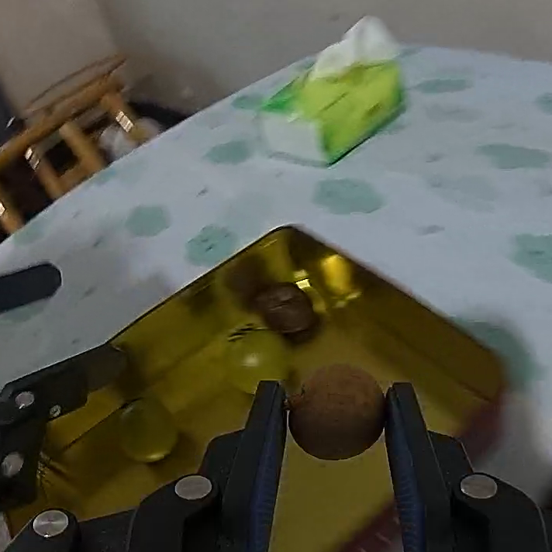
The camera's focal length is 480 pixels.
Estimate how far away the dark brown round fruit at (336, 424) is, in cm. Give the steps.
Real size ≈ 2.4 cm
Opposite edges: (336, 364), (336, 460)
Size in the image = 460 - 364 = 96 px
Depth = focal length × real size / size in the image = 480 × 2.4 / 96 = 12.0 cm
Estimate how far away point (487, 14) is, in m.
0.75
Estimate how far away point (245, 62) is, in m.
1.47
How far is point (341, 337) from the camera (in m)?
0.28
